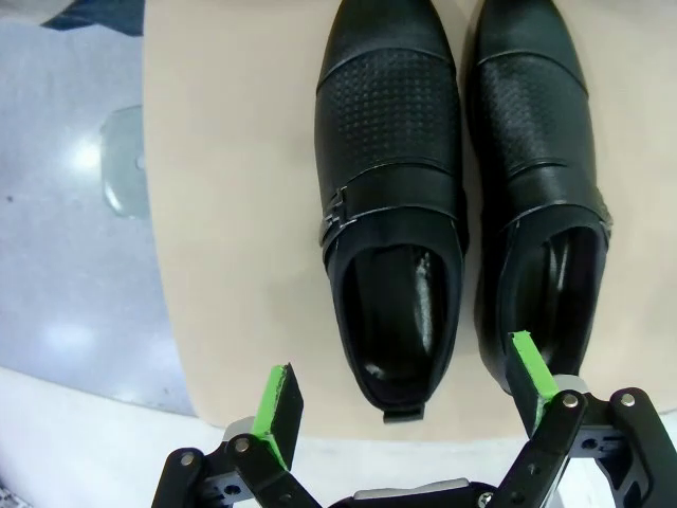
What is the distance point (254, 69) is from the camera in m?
0.246

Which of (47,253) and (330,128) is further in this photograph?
(47,253)

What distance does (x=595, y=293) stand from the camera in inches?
7.31

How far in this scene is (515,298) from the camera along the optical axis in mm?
188

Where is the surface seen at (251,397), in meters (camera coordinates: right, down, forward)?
(-0.082, 0.126, 0.332)

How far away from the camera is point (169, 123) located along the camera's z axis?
26.4 centimetres

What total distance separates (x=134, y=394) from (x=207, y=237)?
172.5 cm

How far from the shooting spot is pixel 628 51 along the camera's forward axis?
0.205 metres

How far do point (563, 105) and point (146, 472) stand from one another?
2.352 metres

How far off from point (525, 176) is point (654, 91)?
0.188 metres

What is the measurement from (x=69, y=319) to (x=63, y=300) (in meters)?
0.100

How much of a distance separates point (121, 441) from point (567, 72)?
231.6cm

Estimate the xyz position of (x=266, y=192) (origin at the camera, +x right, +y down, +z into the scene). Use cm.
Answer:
(-5.4, -4.9, 27.3)

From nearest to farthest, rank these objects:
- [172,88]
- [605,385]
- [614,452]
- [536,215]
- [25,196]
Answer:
[614,452], [536,215], [172,88], [605,385], [25,196]

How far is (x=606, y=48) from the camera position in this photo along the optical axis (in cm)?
20.8

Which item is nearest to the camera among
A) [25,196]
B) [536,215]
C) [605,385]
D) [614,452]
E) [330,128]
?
[614,452]

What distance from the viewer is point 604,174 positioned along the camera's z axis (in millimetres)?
240

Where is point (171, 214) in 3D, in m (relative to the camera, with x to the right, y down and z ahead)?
(-0.134, -0.037, 0.286)

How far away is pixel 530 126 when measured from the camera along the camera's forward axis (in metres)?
0.178

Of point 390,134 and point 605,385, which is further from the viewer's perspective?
point 605,385

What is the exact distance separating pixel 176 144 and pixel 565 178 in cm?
26.4

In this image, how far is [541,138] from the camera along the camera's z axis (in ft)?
0.574

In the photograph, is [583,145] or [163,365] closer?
[583,145]
